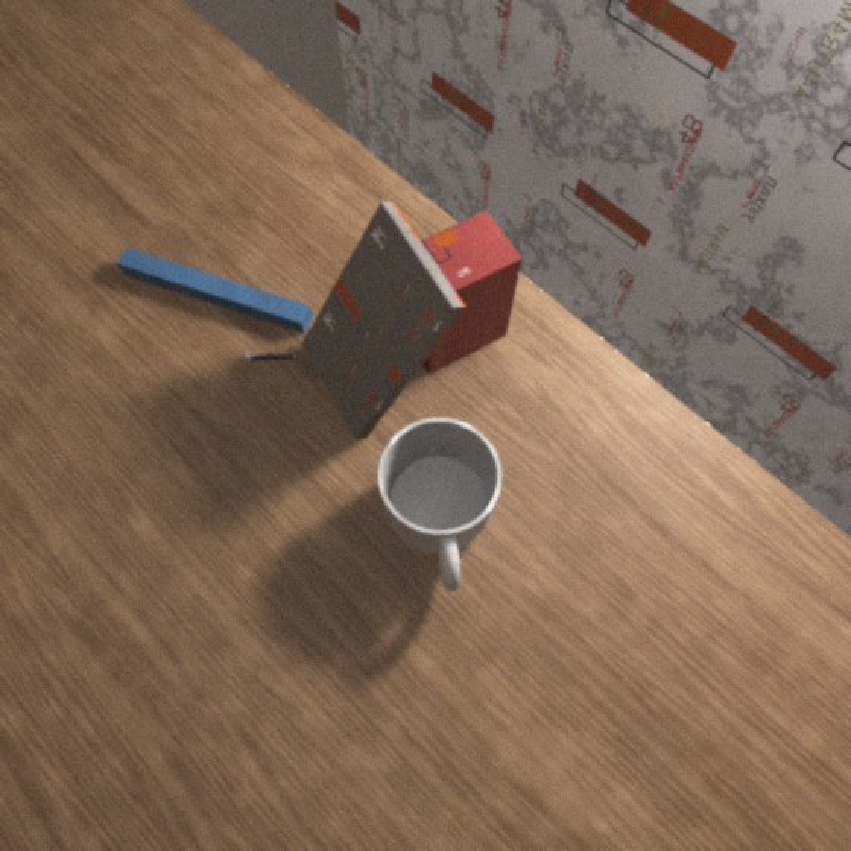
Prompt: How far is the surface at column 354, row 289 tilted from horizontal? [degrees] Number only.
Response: 57

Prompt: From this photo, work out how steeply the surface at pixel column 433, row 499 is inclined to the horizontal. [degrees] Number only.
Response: 0

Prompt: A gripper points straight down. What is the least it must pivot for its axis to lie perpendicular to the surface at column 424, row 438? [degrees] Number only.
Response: 88

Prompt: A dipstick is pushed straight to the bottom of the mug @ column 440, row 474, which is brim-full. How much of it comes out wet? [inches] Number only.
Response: 2

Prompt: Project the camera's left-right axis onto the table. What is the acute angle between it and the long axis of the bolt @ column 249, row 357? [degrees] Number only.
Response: 1

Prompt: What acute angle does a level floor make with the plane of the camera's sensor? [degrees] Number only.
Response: 23

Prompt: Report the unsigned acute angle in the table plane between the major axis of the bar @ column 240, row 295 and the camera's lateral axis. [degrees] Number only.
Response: 20

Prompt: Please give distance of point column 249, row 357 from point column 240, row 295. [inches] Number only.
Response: 2

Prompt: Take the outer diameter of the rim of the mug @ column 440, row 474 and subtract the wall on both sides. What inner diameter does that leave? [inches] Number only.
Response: 3

